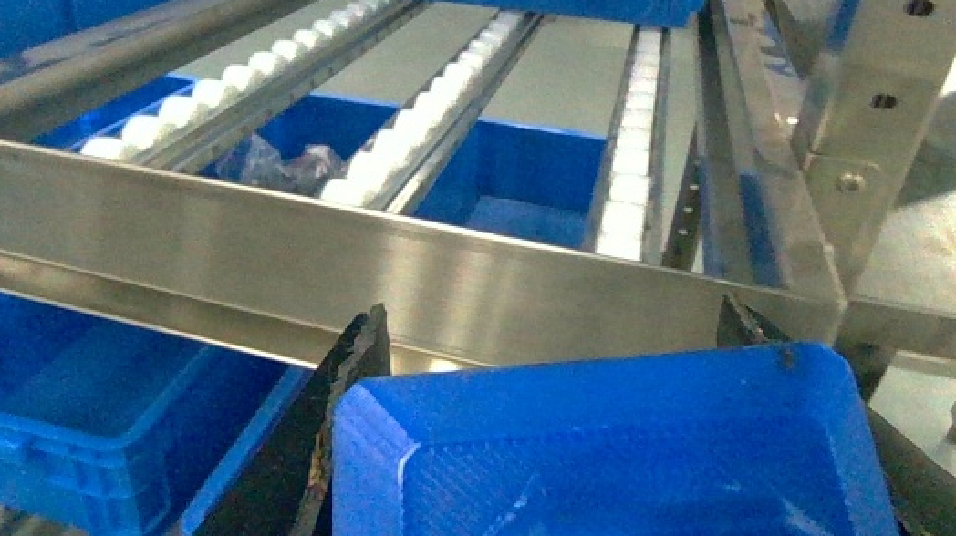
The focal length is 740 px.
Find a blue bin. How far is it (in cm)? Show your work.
Location: (708, 471)
Endpoints: (334, 469), (880, 469)
Span in the image = 880 − 334 = 546 px
True span ≈ 4.7 cm
Depth = focal length × true span / span in the image = 740 × 4.7 / 546 = 6.4 cm
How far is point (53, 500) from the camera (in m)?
0.74
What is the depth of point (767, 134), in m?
0.43
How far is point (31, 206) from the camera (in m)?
0.37
